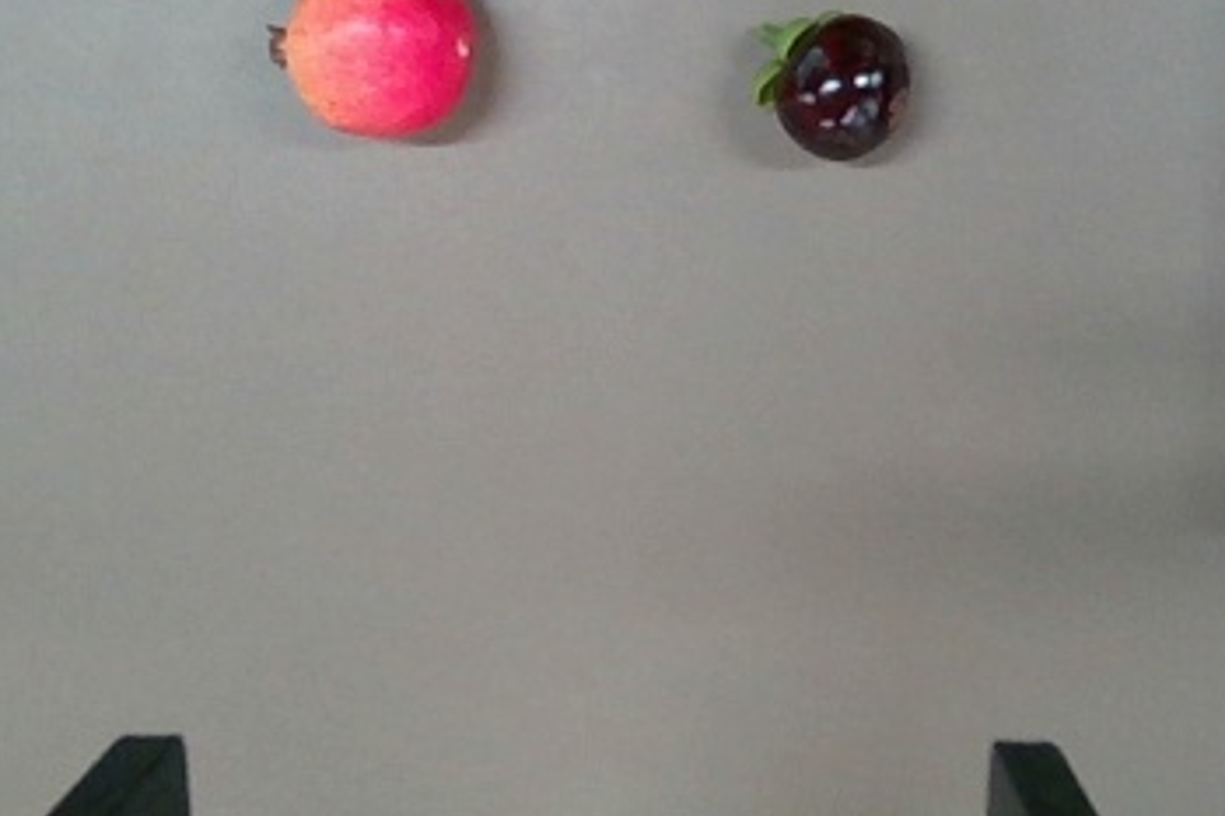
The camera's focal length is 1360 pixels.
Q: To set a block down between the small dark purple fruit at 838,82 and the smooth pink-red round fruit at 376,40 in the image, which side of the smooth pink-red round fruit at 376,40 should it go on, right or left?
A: Right.
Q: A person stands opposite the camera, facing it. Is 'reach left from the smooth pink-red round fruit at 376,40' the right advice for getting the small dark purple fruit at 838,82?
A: Yes.
